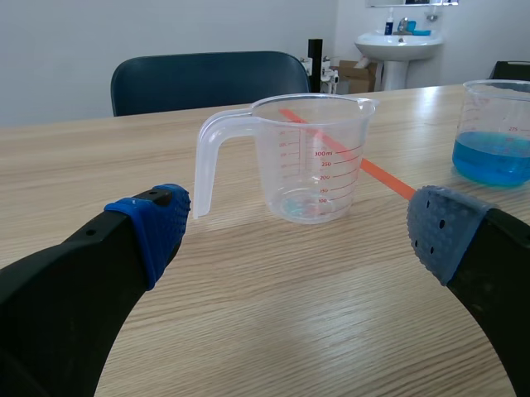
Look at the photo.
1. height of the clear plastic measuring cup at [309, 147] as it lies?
8.5 cm
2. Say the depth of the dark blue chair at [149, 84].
67.2 cm
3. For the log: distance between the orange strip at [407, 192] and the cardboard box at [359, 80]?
245.7 cm
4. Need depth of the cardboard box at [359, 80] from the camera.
249.8 cm
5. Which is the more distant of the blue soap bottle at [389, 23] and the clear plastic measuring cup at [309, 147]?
the blue soap bottle
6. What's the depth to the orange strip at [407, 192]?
30.5 cm
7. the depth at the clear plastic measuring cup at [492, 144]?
29.1 cm
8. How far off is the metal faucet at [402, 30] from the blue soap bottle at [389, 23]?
10.2 cm
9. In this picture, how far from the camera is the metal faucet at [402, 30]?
233.8 cm
